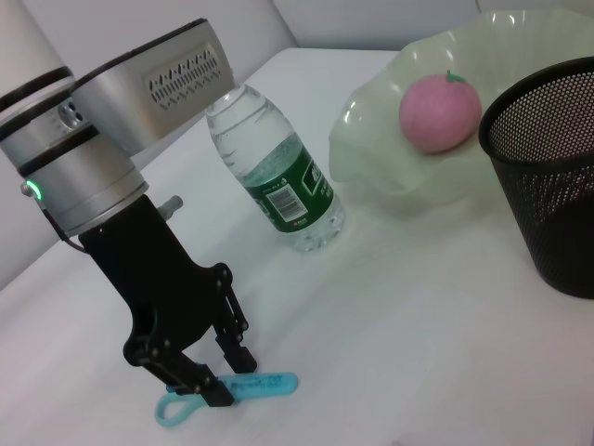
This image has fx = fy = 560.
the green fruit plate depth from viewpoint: 49 cm
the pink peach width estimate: 6 cm
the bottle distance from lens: 43 cm
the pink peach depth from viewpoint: 44 cm
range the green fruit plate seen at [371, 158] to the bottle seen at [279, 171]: 10 cm
